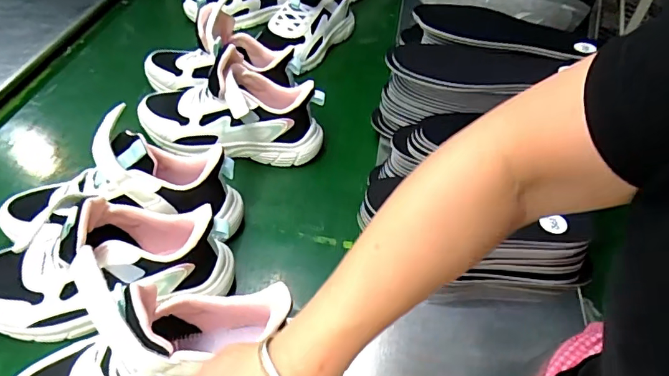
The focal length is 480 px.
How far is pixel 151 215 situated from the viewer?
479mm

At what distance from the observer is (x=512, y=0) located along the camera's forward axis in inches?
34.82

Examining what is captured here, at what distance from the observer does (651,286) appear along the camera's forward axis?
0.21 meters

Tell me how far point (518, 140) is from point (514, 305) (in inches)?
11.72

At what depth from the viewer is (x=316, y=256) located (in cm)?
56.8

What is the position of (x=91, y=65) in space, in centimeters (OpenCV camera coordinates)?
(-41.0, -20.8, 81.1)

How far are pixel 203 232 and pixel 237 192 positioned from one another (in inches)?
5.97

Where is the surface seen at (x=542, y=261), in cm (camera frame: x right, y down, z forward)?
(22.0, 7.8, 50.9)

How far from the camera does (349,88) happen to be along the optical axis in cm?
77.3

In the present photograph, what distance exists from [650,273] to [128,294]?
0.33 metres

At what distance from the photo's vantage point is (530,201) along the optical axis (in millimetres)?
283

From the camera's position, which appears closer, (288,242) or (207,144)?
(288,242)

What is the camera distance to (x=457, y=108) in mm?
610

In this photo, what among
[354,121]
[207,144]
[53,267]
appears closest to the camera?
[53,267]

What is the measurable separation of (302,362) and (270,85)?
1.466 ft

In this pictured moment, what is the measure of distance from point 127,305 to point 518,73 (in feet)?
1.76

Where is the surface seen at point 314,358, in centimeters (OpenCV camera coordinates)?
(-1.2, 10.3, 28.8)

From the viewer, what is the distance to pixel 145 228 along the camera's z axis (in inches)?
19.42

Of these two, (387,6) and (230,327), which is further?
(387,6)

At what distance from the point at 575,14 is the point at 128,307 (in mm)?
949

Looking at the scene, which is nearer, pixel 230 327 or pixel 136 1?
pixel 230 327

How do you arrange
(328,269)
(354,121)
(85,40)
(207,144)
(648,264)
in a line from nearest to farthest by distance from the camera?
(648,264), (328,269), (207,144), (354,121), (85,40)

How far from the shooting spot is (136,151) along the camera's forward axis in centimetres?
49.3
